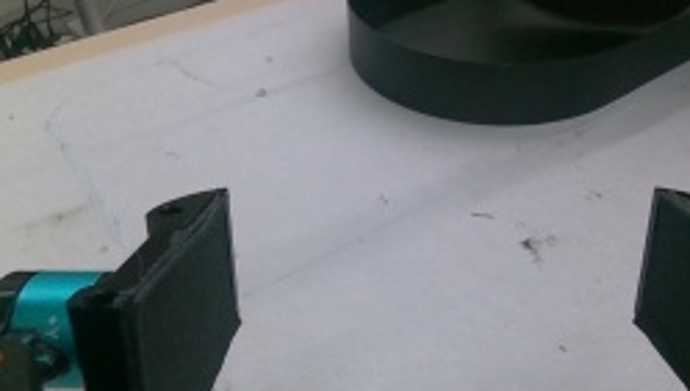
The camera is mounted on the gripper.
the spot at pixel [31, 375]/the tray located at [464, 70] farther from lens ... The tray located at [464, 70].
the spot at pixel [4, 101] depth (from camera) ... 31.5 cm.
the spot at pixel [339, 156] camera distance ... 25.8 cm.
